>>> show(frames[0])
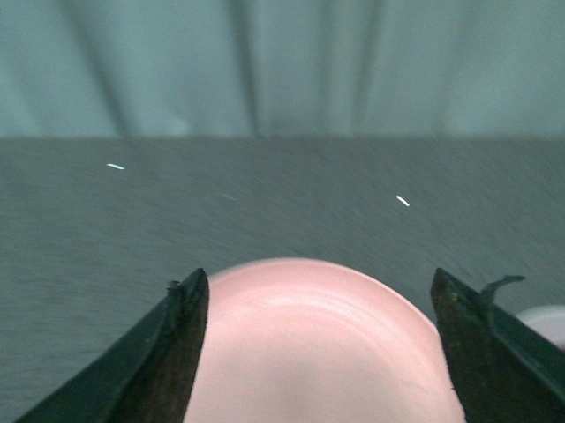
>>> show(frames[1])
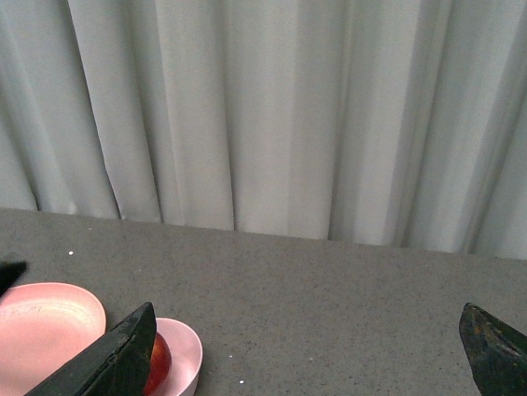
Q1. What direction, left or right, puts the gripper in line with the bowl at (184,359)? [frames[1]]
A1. Left.

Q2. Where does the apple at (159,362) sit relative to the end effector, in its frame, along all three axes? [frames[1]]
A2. Left: 4.7 inches, down: 9.0 inches and forward: 6.9 inches.

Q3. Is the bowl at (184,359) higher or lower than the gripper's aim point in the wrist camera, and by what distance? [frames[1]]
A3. Down: 10.9 inches.

